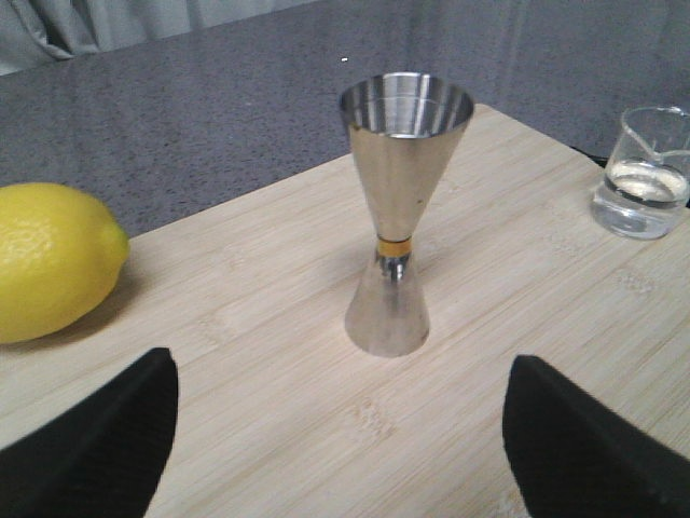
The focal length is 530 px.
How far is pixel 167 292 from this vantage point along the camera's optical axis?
269 millimetres

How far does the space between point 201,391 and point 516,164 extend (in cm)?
25.3

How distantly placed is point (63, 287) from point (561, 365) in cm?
21.8

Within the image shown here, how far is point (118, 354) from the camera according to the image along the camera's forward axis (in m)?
0.24

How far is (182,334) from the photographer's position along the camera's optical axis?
250mm

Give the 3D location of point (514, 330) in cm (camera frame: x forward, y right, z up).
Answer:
(25.9, 8.2, -4.5)

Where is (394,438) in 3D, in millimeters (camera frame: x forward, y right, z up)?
(214, 19, -81)

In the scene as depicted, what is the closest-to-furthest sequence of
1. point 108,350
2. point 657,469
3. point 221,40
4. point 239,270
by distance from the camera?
1. point 657,469
2. point 108,350
3. point 239,270
4. point 221,40

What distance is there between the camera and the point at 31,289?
0.21 meters

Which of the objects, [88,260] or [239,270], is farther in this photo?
[239,270]

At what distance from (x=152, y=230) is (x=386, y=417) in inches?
6.84

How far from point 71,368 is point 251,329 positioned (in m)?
0.08

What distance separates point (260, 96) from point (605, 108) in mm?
300

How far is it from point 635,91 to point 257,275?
0.40m

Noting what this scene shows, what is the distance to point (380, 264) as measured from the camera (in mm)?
231

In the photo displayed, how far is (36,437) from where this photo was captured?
7.7 centimetres

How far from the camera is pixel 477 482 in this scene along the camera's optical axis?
20.2 cm

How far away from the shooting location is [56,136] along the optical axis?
0.42m

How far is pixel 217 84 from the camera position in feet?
1.62

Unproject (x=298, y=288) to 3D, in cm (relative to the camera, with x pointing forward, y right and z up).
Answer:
(27.6, -2.5, -2.7)

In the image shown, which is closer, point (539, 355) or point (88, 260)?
point (88, 260)

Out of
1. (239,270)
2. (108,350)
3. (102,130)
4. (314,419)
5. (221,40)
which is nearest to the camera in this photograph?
(314,419)

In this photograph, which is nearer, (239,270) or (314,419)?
(314,419)
